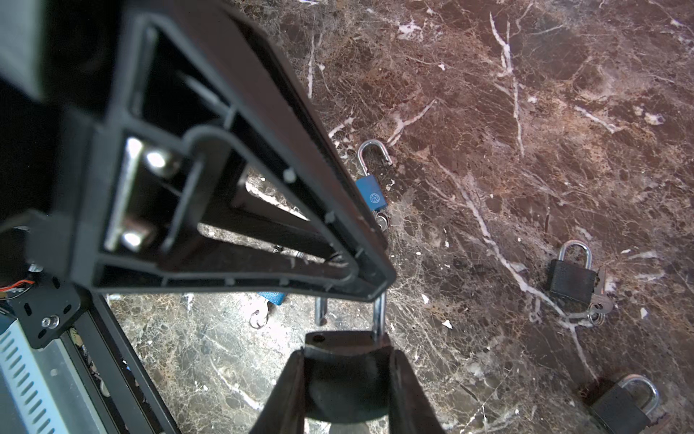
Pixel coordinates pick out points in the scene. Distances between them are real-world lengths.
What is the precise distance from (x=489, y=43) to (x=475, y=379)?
33.1 centimetres

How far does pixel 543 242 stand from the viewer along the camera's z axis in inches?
9.07

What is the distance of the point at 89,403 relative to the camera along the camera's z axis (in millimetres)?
253

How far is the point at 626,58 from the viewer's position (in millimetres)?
254

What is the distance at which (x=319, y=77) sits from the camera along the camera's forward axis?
11.68 inches

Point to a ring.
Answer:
(255,323)

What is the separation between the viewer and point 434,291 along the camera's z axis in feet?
0.766

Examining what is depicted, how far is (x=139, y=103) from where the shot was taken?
4.0 cm

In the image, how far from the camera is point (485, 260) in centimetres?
23.3

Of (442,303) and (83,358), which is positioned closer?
(442,303)

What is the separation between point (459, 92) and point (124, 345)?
44.8 cm

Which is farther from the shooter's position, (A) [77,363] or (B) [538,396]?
(A) [77,363]

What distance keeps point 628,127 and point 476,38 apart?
17.4 cm

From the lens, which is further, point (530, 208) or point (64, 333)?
point (64, 333)

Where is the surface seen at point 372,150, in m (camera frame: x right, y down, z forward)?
(0.032, -0.076, 0.270)

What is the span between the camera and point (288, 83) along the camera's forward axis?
7.5cm

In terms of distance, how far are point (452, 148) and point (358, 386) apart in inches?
9.61

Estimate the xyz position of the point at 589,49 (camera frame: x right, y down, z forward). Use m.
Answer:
(0.263, -0.176, 0.261)
